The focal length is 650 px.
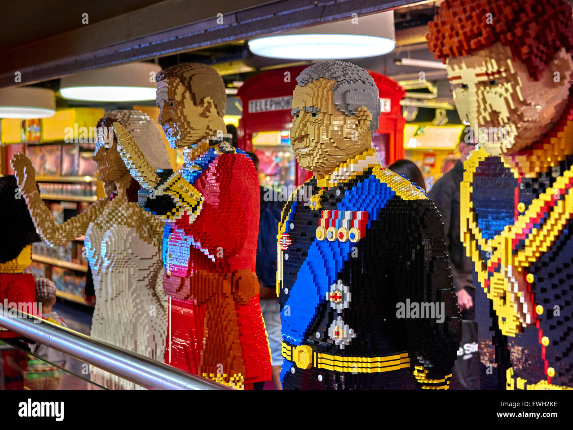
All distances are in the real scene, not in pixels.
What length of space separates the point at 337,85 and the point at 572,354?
39.5 inches

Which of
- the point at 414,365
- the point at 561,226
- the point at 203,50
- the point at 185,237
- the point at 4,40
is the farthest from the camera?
the point at 203,50

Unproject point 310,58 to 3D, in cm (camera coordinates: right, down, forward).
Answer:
(13, -89, 371)

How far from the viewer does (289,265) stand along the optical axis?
6.82 ft

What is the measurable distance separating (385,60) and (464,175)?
5.54 metres

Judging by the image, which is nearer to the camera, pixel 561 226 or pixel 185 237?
pixel 561 226

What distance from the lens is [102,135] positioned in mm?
2937

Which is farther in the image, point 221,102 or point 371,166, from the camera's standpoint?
point 221,102

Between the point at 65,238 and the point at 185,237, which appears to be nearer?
the point at 185,237

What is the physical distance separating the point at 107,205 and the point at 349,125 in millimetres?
1478

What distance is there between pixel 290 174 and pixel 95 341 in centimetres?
737

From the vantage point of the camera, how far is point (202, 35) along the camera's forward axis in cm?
245

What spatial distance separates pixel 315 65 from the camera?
2004 millimetres

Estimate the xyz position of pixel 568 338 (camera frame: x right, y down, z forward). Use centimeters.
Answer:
(57, 25, 133)

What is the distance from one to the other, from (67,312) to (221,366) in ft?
20.7

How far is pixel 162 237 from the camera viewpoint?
290cm

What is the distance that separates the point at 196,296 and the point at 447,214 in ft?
4.75

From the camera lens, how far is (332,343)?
1.91 m

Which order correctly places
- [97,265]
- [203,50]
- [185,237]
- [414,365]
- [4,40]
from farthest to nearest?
1. [203,50]
2. [4,40]
3. [97,265]
4. [185,237]
5. [414,365]

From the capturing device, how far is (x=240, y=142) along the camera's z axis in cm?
641

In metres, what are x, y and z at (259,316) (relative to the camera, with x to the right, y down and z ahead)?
(-0.11, 0.42, 2.67)

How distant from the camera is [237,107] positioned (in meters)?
9.53
